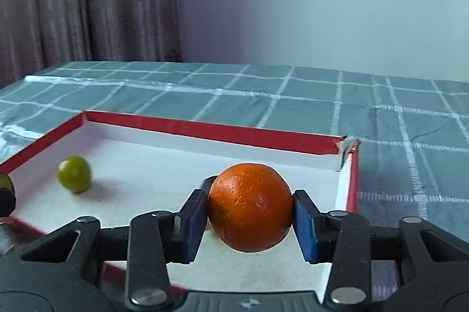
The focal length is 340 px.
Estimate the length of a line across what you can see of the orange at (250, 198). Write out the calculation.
Actual size ≈ 3.6 cm
Endpoints: (250, 163), (250, 252)
Size in the image = 252 - 163 = 89 px
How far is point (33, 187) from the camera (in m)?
0.30
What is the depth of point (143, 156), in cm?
35.5
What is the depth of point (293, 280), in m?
0.21
